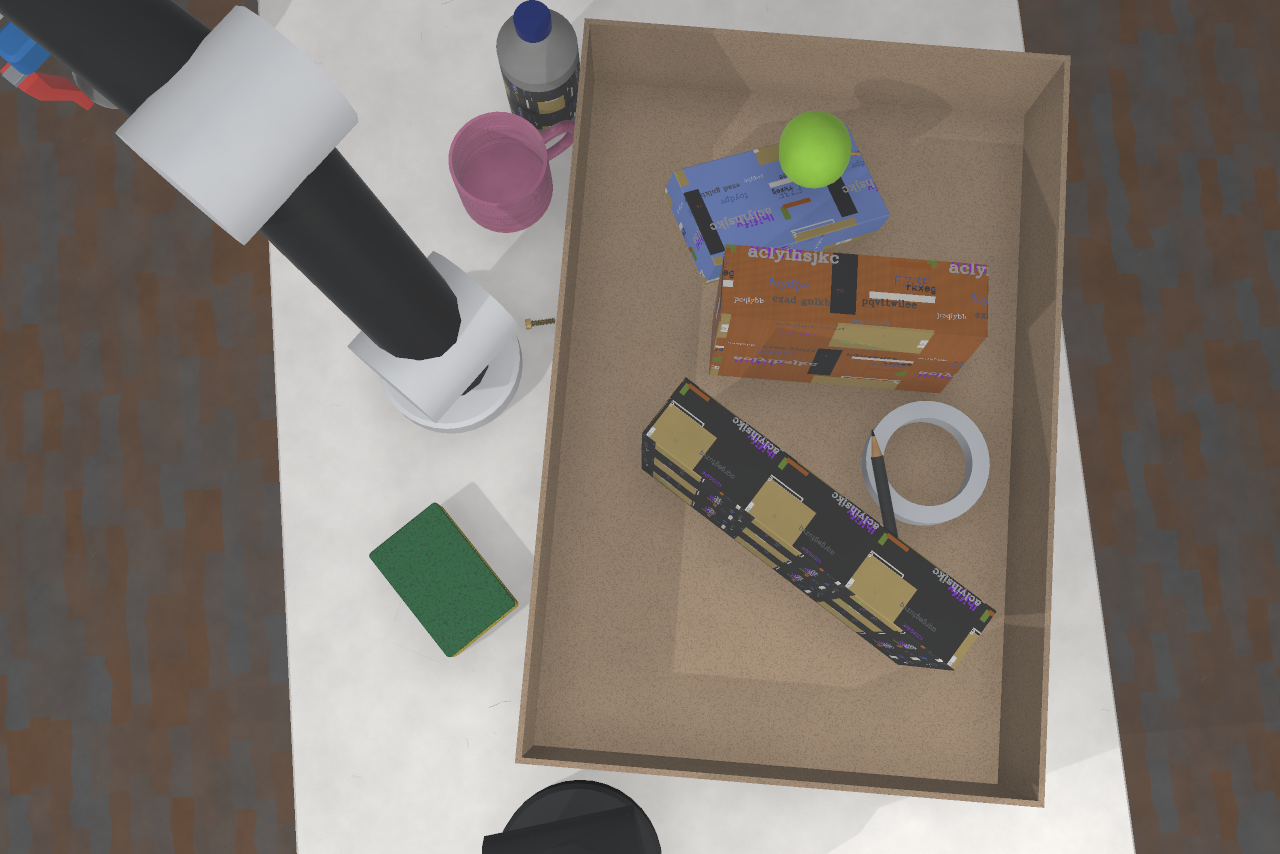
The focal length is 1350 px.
[INFO] farther item, the point at (1255, 600) vs the point at (697, 661): the point at (1255, 600)
[INFO] lens-to-box at (769, 207) distance: 44.7 inches
[INFO] spatial distance the box at (769, 207) to the point at (697, 661): 15.3 inches
[INFO] the point at (655, 728) or the point at (1088, 466) in front: the point at (655, 728)
